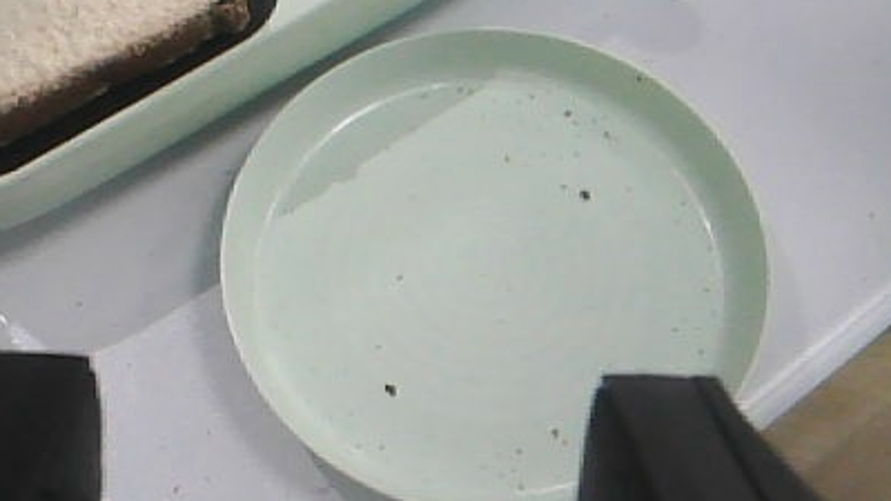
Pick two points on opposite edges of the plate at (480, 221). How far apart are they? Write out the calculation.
Physical size ≈ 18.4 cm
Edge pixels: (279, 418), (690, 112)
Size in pixels = √((690 - 279)² + (418 - 112)²) = 512 px
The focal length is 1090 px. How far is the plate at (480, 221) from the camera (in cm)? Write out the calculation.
Depth = focal length × physical size / size in pixels = 1090 × 18.4 / 512 = 39.2 cm
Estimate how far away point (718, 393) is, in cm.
10.6
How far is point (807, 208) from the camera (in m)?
0.40
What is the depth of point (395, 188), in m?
0.40
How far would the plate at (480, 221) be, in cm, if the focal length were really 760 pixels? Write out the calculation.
Depth = focal length × physical size / size in pixels = 760 × 18.4 / 512 = 27.3 cm
